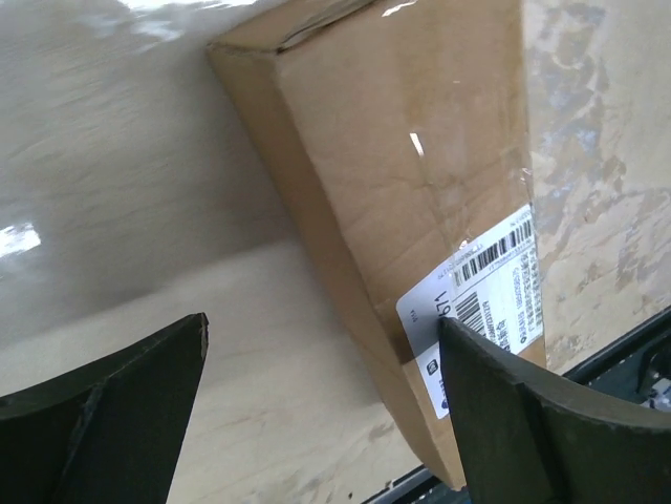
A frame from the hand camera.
- how far ahead along the gripper direction is the box @ (383, 109)
No need to be exact.
- 2 cm or so.
- In which lateral direction, left or right, does the white label @ (485, 288) sit relative to the gripper?
- The white label @ (485, 288)? right.
- Does the box @ (383, 109) appear on the left or right relative to the tool tip?
- Right, judging by the image.
